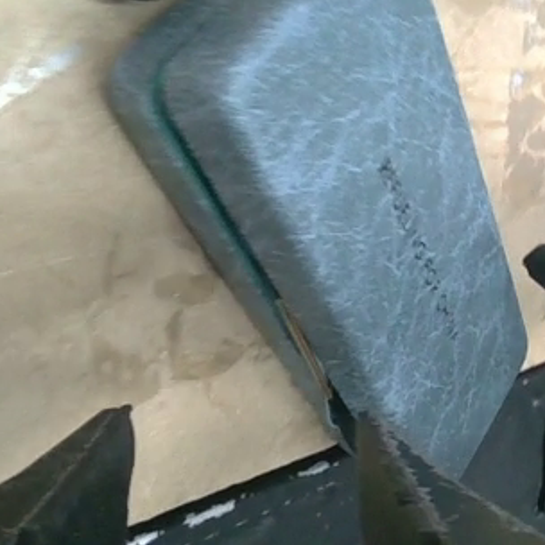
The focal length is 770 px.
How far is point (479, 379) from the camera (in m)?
0.233
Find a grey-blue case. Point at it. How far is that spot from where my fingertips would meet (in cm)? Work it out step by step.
Where the fingertips would meet: at (242, 427), depth ~ 14.8 cm
Grey-blue case: at (285, 97), depth ~ 14.6 cm
Forward = object depth - fingertip depth = 14.6 - 14.8 = -0.2 cm
Right of the fingertips ~ 0.8 cm
Down from the fingertips ~ -6.3 cm
Total distance = sqrt(forward**2 + right**2 + down**2) = sqrt((-0.2)**2 + 0.8**2 + (-6.3)**2) = 6.4 cm
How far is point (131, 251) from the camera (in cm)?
18.1
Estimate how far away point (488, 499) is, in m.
0.346
